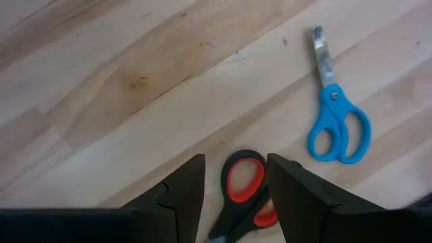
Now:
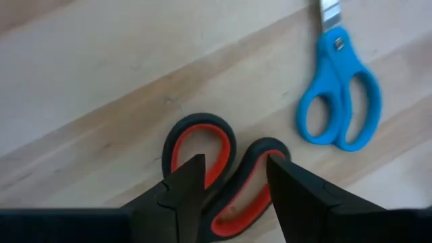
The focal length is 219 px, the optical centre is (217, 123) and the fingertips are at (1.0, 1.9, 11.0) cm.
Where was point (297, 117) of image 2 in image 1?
[308, 144]
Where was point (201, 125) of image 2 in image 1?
[244, 159]
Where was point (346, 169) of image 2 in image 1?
[348, 176]
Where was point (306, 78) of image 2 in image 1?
[313, 119]
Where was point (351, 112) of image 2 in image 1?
[348, 137]
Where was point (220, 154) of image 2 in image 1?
[256, 177]
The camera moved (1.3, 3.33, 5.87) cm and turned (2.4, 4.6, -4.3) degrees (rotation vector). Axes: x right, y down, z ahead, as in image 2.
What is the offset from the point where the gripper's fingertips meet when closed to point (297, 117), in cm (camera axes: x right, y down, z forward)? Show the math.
Match in image 1: (308, 144)
Lens distortion: small
Without the rotation = (308, 144) rotated by (-2.4, -4.6, 4.3) degrees = (286, 159)
Disparity in y = 159 - 117 = 42 px
Pixels from centre = 159 - 123 = 36 px
Depth = (focal length × move down - pixels from centre × move ahead) / disparity = (219 × 3.33 - 36 × 5.87) / 42 = (729.27 - 211.32) / 42 = 517.95 / 42 = 12.3 cm
Right of the camera = (x - centre x) × depth / focal length = (297 - 217) × 12.3 / 219 = 4.5 cm
Down from the camera = (y - centre y) × depth / focal length = (117 - 123) × 12.3 / 219 = -0.3 cm
Offset = (right, down, depth) - fingertips = (4.5, -0.3, 12.3) - (1.0, 1.9, 11.0) = (3.5, -2.2, 1.3) cm
If I closed now, would that point be between the fingertips? no
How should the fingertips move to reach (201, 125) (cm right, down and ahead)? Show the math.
Match in image 1: (244, 159)
Lens distortion: small
Without the rotation = (244, 159) rotated by (-2.4, -4.6, 4.3) degrees = (223, 170)
Disparity in y = 170 - 125 = 45 px
Pixels from centre = 170 - 123 = 47 px
Depth = (focal length × move down - pixels from centre × move ahead) / disparity = (219 × 3.33 - 47 × 5.87) / 45 = (729.27 - 275.89) / 45 = 453.38 / 45 = 10.1 cm
Right of the camera = (x - centre x) × depth / focal length = (201 - 217) × 10.1 / 219 = -0.7 cm
Down from the camera = (y - centre y) × depth / focal length = (125 - 123) × 10.1 / 219 = 0.1 cm
Offset = (right, down, depth) - fingertips = (-0.7, 0.1, 10.1) - (1.0, 1.9, 11.0) = (-1.7, -1.8, -0.9) cm
If I closed now, would that point be between the fingertips? no
